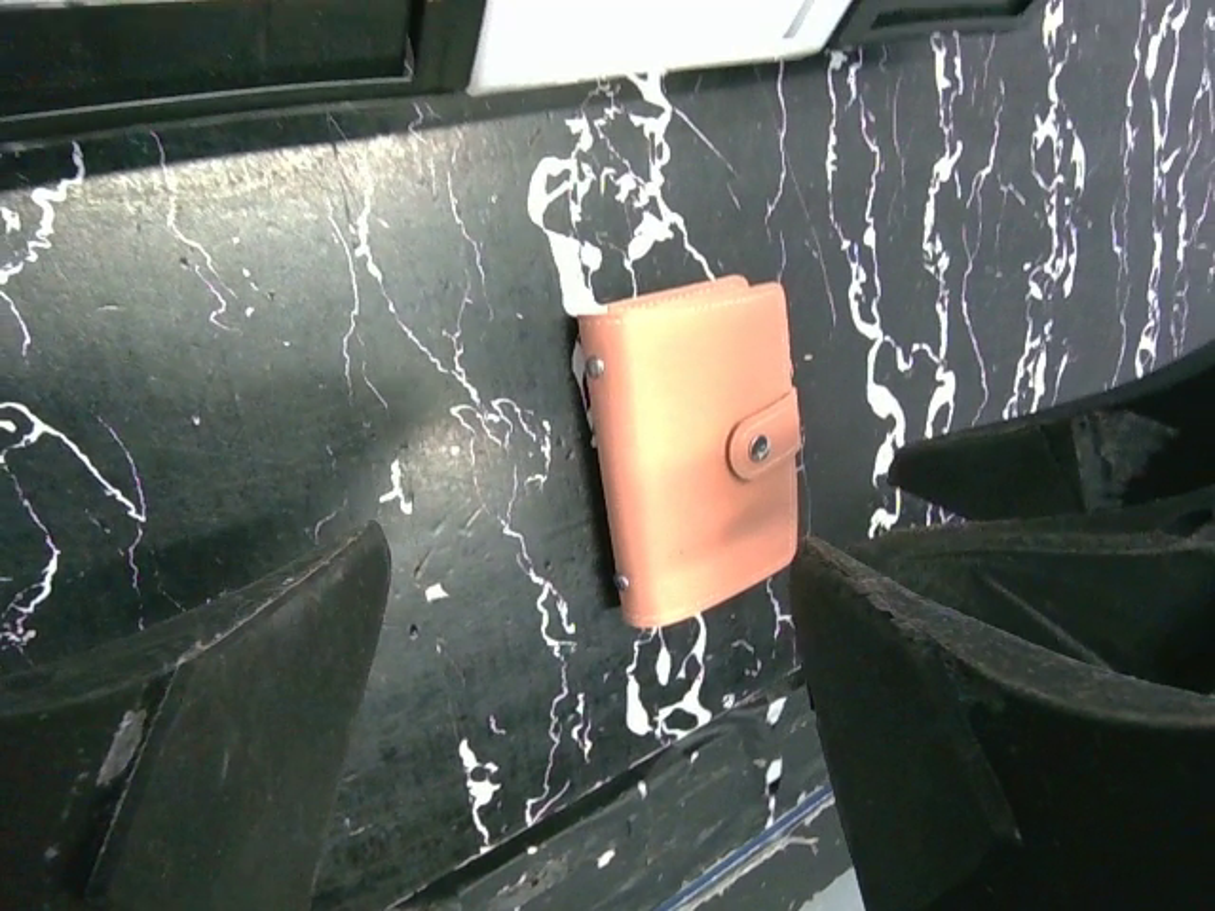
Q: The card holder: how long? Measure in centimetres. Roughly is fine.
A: 11
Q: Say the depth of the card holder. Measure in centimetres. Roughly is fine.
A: 23
